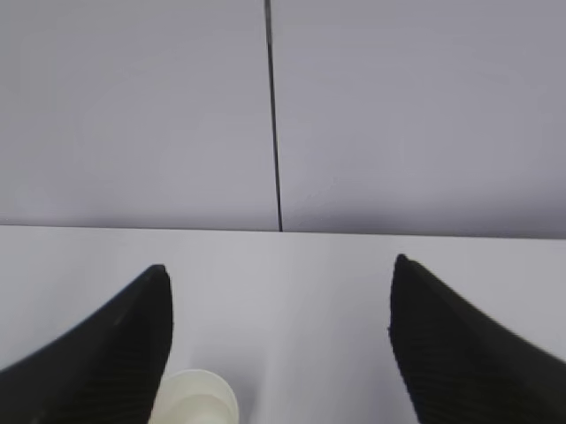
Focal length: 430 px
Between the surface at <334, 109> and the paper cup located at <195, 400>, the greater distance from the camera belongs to the surface at <334, 109>.
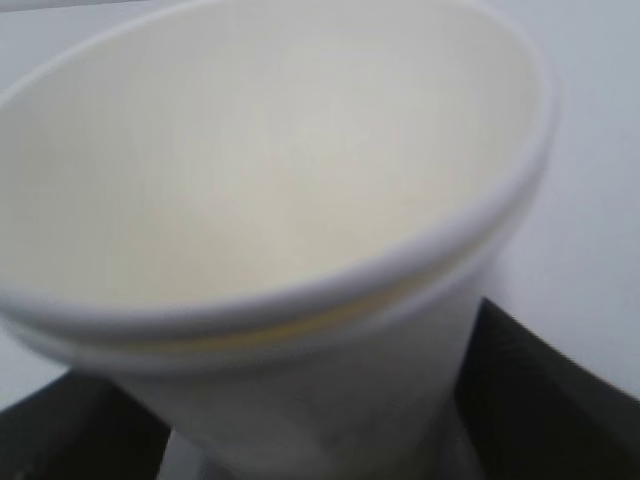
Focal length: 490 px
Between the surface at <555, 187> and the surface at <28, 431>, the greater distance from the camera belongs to the surface at <555, 187>.
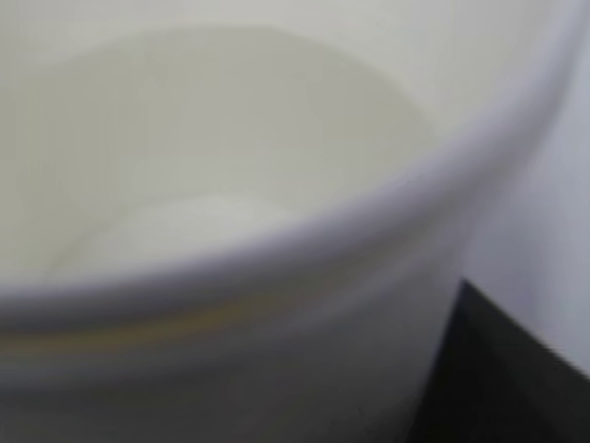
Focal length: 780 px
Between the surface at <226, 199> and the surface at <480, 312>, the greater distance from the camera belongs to the surface at <226, 199>.
